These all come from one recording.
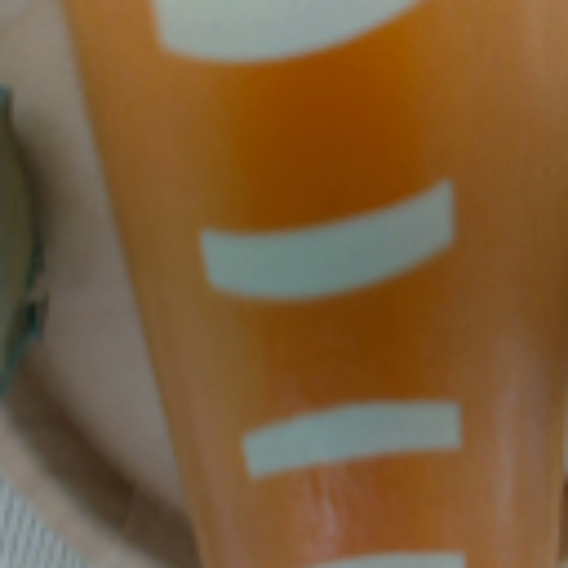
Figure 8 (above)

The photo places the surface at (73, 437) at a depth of 8.4 cm.
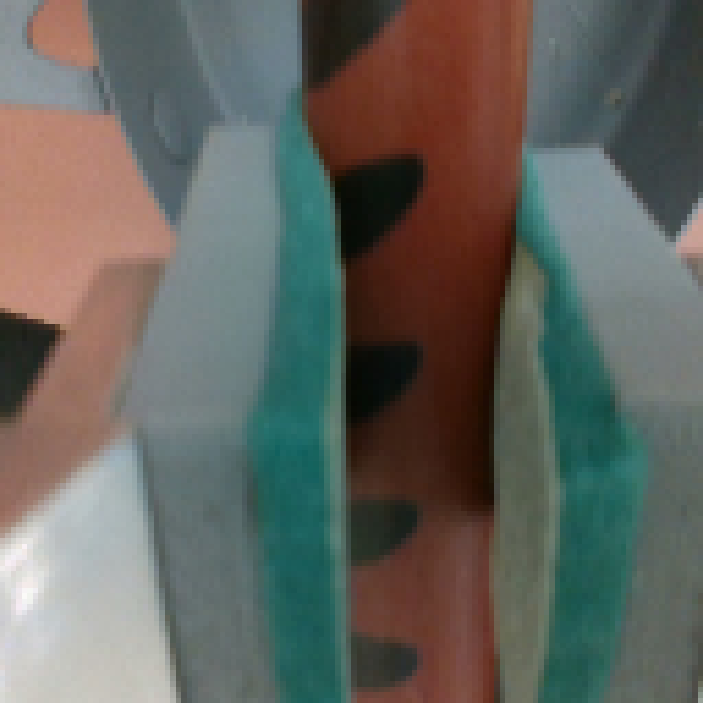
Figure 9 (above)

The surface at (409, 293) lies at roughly 7.4 cm from the camera.
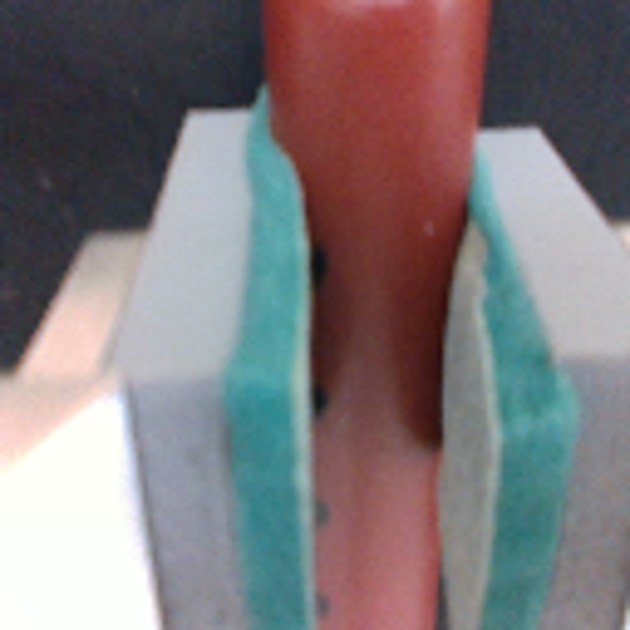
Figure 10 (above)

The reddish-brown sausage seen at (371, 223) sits 7.3 cm from the camera.
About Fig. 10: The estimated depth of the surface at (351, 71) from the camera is 6.7 cm.
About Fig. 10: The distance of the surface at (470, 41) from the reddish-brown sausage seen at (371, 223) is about 1.9 cm.
